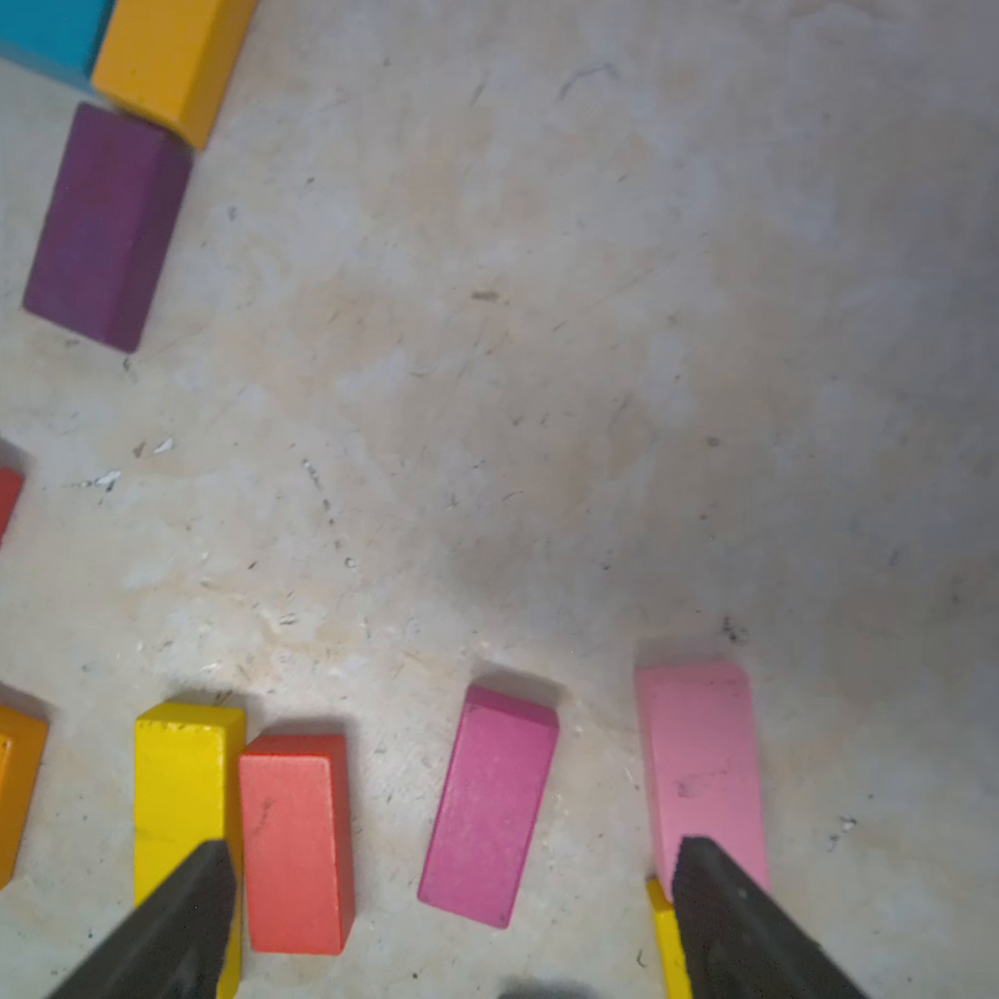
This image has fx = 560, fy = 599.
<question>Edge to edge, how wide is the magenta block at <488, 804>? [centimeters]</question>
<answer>3 cm.</answer>
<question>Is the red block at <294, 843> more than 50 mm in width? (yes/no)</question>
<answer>No.</answer>
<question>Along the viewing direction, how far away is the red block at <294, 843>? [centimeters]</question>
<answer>17 cm.</answer>
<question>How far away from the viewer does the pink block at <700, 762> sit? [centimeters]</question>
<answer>15 cm.</answer>
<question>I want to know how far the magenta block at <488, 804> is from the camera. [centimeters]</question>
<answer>16 cm.</answer>
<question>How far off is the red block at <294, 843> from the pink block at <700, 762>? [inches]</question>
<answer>5 in.</answer>
